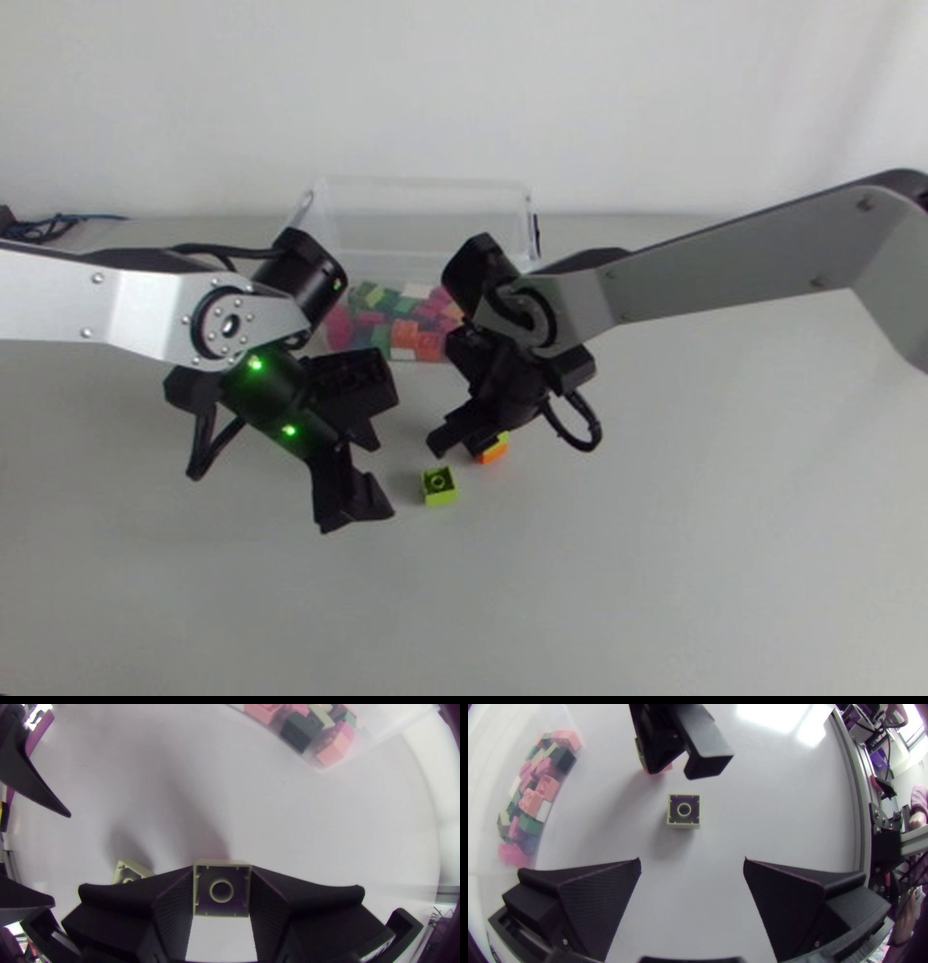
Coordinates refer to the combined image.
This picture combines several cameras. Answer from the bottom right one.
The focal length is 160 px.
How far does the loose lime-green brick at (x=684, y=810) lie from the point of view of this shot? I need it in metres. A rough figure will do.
0.16 metres

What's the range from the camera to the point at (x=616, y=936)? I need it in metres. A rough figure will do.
0.15 metres

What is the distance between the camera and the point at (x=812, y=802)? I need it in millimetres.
190 millimetres

